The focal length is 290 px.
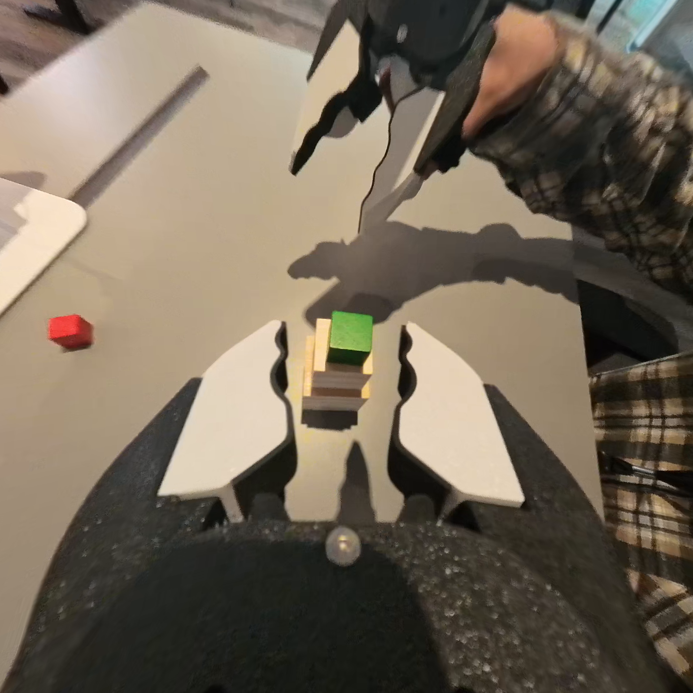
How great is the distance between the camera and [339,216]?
14.33 inches

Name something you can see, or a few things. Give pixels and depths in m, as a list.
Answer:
- grey table (187, 243): 0.315 m
- plaid sleeve (600, 142): 0.238 m
- green cube (350, 339): 0.171 m
- tray (41, 240): 0.287 m

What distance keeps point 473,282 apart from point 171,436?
1.170 feet

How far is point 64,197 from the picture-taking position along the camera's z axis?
31.6 cm

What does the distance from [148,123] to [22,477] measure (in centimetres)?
42.3

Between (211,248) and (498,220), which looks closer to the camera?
(211,248)

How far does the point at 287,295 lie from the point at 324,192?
0.164 metres

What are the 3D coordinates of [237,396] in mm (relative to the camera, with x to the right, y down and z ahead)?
(-32, 14, 84)

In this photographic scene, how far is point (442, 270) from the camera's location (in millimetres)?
353

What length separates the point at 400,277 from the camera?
33.9cm

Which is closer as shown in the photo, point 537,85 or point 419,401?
point 419,401

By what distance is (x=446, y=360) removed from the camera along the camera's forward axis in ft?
0.332

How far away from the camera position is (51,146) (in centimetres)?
34.1

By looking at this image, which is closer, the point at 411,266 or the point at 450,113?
the point at 450,113

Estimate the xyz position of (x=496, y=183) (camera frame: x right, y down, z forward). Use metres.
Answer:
(0.225, -0.244, 0.436)

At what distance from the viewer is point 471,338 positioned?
320mm

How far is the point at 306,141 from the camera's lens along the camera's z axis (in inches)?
8.41

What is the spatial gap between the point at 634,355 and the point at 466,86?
1.490 ft
